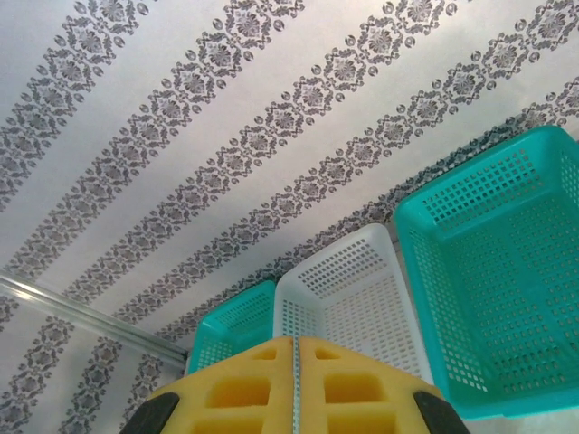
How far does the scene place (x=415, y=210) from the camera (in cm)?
60.9

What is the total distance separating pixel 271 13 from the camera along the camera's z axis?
46.1 cm

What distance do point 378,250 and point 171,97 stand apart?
438 millimetres

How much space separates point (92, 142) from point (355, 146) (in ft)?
1.458

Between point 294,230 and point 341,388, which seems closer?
point 341,388

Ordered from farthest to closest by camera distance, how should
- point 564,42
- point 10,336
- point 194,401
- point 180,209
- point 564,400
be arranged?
point 10,336 → point 180,209 → point 564,42 → point 564,400 → point 194,401

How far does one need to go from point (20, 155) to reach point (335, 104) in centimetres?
54.8

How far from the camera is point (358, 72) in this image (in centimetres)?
51.3

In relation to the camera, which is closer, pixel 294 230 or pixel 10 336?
pixel 294 230

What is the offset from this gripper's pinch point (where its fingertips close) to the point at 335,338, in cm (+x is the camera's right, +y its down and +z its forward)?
(8.6, 19.0, 58.6)

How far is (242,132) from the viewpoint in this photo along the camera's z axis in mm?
583

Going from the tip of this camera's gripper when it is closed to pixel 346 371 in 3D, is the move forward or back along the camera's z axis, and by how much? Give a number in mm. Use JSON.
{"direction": "back", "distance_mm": 22}

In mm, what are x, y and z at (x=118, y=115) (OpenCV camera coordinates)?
(-274, -169, 564)

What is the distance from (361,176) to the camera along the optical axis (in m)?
0.639

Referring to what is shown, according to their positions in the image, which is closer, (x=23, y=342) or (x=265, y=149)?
(x=265, y=149)

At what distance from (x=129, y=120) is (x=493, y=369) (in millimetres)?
647

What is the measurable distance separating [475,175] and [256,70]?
37.5 cm

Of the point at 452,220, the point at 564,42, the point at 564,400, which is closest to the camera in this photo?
the point at 564,400

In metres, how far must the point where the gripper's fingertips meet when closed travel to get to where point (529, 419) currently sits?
0.477

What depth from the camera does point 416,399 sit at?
0.201ft

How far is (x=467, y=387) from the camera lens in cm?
42.5

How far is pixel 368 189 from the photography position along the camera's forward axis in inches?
25.89

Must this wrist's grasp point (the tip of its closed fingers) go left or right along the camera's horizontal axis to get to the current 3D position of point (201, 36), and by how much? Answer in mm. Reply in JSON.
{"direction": "left", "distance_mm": 121}

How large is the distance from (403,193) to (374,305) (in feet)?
0.702

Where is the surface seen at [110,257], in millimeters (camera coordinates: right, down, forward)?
(-402, 82, 795)

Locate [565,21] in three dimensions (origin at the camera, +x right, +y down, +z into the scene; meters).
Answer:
(0.360, -0.260, 0.461)

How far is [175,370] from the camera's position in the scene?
41.55 inches
